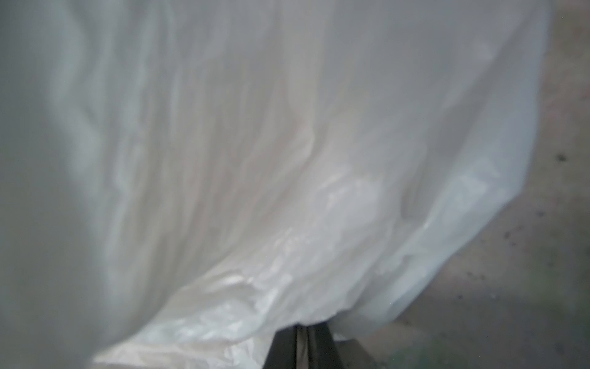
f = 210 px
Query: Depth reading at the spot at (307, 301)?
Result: 0.086 m
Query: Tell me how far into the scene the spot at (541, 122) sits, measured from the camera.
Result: 0.074 m
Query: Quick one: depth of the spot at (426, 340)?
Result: 0.079 m
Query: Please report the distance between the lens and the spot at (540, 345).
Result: 0.069 m
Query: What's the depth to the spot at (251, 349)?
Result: 0.091 m
